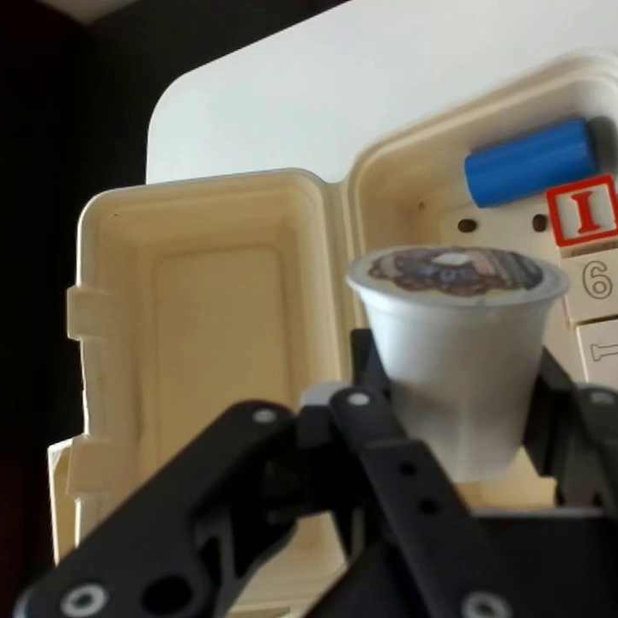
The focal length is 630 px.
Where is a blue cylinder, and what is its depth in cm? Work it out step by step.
Position in the image: (531, 163)
Edge pixels: (521, 136), (540, 193)
Apparent size = √((540 - 521)² + (193 - 136)²) = 60 px
True size ≈ 3.0 cm
Distance = focal length · true size / apparent size = 630 · 3.0 / 60 = 31.5 cm
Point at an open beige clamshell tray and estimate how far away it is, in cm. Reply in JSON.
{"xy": [218, 310], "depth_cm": 37.2}
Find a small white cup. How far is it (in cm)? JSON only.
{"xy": [471, 365], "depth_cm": 13.2}
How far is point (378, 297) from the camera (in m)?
0.14
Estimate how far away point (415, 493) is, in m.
0.09
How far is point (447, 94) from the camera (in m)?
0.39
